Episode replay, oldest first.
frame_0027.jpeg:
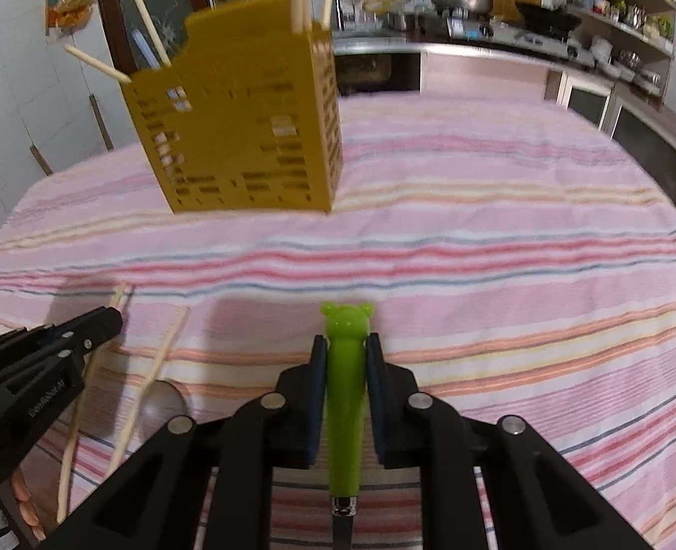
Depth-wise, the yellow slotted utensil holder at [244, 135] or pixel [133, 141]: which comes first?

The yellow slotted utensil holder at [244, 135].

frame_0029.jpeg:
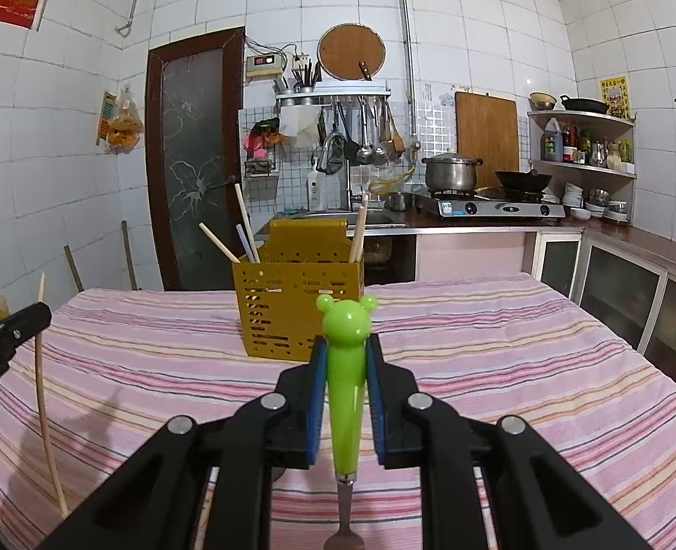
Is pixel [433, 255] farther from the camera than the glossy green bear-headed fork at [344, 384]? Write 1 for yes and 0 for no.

1

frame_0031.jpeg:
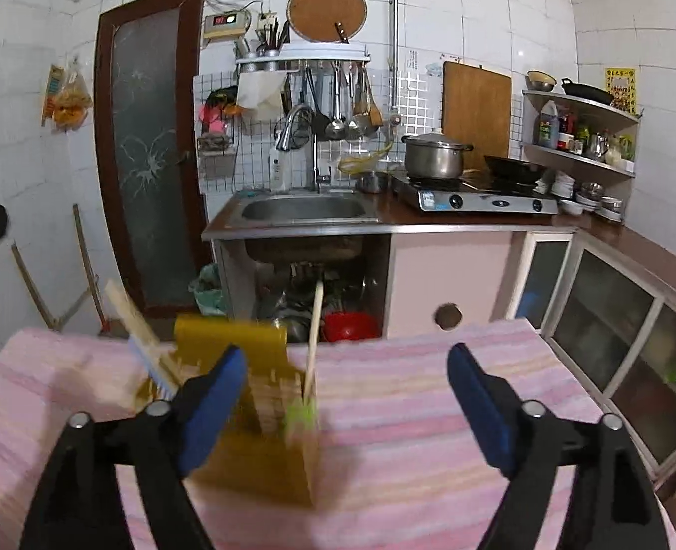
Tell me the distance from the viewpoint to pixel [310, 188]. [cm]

Roughly 138.3 centimetres.

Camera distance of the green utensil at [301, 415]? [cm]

Somewhere near 20.5 centimetres.

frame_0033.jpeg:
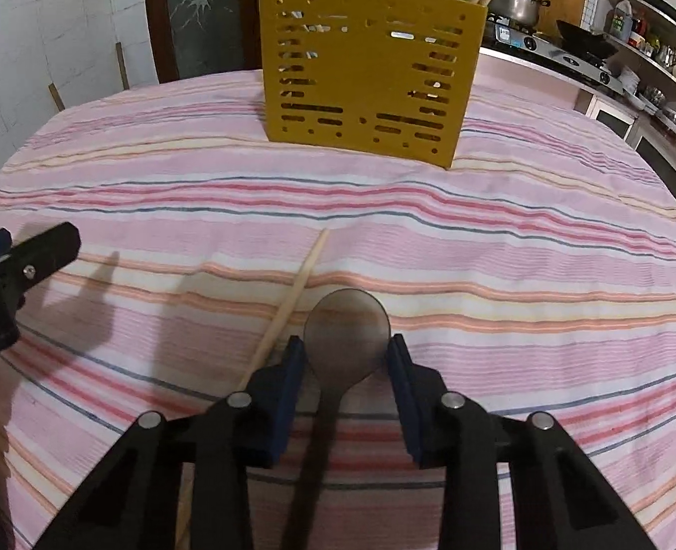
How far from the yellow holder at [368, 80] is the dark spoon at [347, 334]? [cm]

I'd say 17.0 centimetres.

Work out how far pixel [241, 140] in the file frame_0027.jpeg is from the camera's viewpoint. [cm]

Somewhere near 19.0 centimetres.

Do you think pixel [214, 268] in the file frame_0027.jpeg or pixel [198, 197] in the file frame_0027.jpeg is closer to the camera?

Pretty sure it's pixel [214, 268] in the file frame_0027.jpeg.

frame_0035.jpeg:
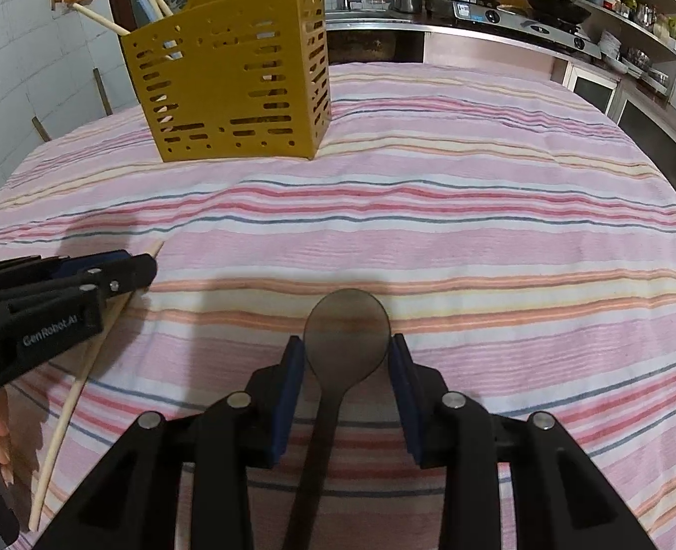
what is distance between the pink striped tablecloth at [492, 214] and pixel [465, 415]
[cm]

roughly 13.6 centimetres

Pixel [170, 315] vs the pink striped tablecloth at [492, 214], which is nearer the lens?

Pixel [170, 315].

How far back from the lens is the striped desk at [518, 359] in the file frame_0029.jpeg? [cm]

About 32.9 centimetres.

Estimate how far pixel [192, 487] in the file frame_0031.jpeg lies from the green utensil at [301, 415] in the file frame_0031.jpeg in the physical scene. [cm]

Somewhere around 18.5 centimetres.

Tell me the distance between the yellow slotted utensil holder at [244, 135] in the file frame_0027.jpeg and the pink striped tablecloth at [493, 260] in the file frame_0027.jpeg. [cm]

The distance is about 18.3 centimetres.

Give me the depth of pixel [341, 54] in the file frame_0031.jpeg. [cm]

111.5 centimetres.

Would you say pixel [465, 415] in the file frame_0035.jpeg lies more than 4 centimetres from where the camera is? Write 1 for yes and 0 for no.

1

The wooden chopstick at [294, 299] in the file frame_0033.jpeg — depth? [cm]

Close to 14.1 centimetres.

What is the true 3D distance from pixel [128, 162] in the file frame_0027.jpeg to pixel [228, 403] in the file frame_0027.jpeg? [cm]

Approximately 38.1 centimetres.

